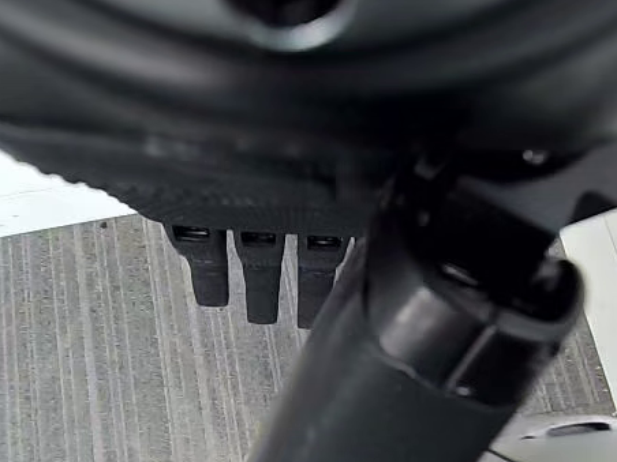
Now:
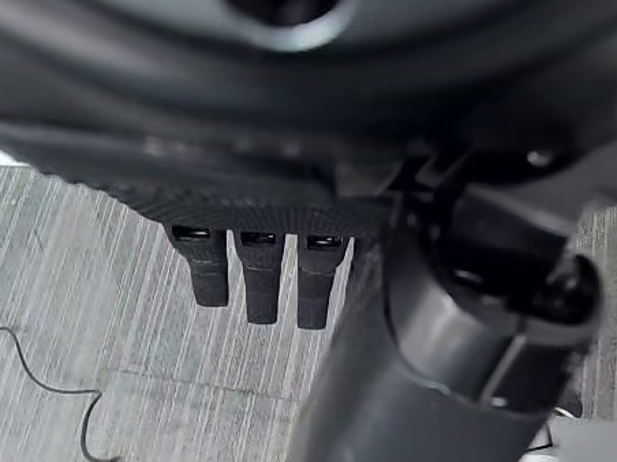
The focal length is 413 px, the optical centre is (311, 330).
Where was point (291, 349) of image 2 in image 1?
[92, 427]
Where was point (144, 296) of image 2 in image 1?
out of view
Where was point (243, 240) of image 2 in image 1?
on the gripper
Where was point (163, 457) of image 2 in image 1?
out of view
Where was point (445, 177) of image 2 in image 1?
on the gripper
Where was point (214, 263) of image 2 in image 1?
on the gripper
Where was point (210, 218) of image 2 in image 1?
on the gripper
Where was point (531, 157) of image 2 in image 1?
on the gripper
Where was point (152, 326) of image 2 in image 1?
out of view
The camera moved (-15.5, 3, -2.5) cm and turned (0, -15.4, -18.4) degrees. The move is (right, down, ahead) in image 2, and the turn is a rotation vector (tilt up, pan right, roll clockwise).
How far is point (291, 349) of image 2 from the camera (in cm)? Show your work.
Match in image 1: (92, 427)
Lens distortion: small
With the camera's turn undone = (92, 427) rotated by (0, 15.4, 18.4) degrees = (201, 367)
Parallax in x = 201 − 291 = -90 px
Pixels from centre = 201 − 311 = -110 px
Depth = (focal length × move right − pixels from centre × move ahead) ÷ parallax = (413 × (-15.5) − (-110) × (-2.5)) ÷ (-90) = (-6401.5 − 275) ÷ (-90) = -6676.5 ÷ (-90) = 74.2 cm
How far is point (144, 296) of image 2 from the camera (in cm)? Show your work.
Match in image 1: out of view, so can't triangulate
Depth ≈ 84.0 cm
